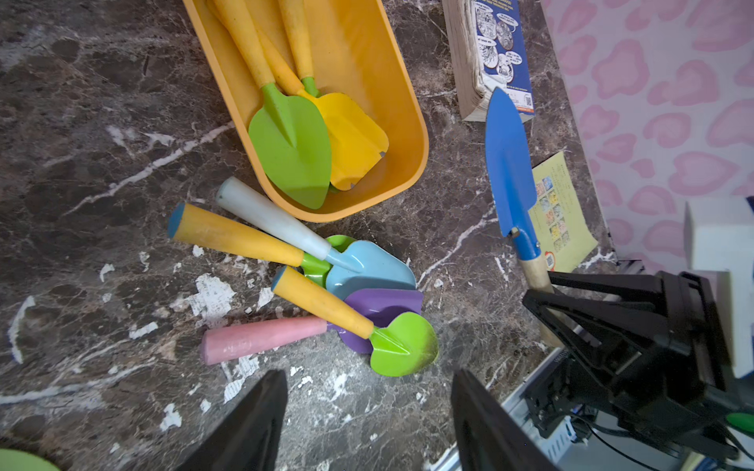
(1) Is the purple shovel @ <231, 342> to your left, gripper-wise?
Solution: Yes.
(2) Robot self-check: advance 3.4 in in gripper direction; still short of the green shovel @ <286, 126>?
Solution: Yes.
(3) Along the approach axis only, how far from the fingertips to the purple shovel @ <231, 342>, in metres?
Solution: 0.09 m.
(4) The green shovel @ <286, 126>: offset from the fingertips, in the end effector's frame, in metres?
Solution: Left 0.08 m, then up 0.06 m, then forward 0.21 m.
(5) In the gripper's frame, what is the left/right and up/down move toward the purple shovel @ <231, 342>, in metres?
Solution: Left 0.11 m, then down 0.08 m.
